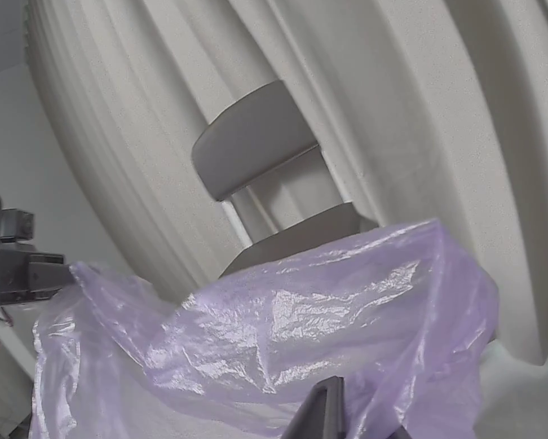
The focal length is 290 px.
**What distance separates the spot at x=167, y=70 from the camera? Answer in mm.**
853mm

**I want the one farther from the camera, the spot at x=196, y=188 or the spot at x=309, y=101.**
the spot at x=196, y=188

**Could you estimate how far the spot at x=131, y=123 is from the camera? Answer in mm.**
1064mm

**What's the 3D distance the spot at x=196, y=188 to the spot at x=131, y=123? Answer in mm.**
368mm

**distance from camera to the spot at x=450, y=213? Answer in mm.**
470mm

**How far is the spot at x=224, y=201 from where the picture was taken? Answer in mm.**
887mm

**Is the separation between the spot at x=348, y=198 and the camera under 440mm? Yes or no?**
no

